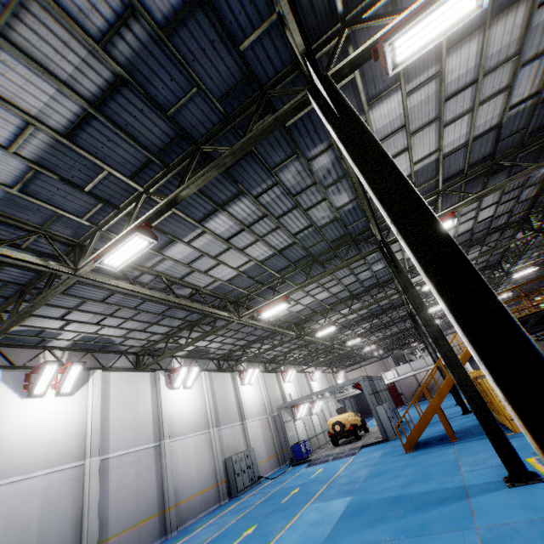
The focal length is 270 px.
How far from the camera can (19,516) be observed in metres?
9.65

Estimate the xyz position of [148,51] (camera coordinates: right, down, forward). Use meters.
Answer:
(-2.18, -3.88, 4.79)

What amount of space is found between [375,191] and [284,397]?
29.0 meters

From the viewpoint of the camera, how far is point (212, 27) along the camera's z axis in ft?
15.6

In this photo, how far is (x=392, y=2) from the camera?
5105 millimetres

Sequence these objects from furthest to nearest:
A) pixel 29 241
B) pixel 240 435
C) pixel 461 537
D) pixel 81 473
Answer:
pixel 240 435
pixel 81 473
pixel 29 241
pixel 461 537

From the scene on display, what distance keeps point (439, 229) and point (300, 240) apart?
26.8 feet

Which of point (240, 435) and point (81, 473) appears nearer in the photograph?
point (81, 473)

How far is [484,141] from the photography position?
30.3ft

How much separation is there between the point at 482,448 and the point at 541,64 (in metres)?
13.4

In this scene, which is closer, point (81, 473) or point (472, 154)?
point (472, 154)

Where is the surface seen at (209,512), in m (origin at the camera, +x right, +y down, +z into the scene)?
(-3.59, 13.81, 15.65)

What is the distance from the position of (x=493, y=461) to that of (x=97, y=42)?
15472 millimetres

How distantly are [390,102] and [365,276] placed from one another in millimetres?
10972

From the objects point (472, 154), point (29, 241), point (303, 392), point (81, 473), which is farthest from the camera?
point (303, 392)

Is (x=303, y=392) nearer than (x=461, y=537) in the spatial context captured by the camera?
No

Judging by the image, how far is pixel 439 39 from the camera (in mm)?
4492

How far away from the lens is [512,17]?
19.8 feet

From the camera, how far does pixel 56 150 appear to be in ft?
18.8

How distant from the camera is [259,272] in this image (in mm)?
12516

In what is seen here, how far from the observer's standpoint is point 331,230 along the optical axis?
36.9 ft

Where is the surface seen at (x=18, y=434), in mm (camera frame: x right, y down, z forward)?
(-9867, 6330, 10578)

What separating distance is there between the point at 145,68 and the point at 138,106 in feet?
2.42
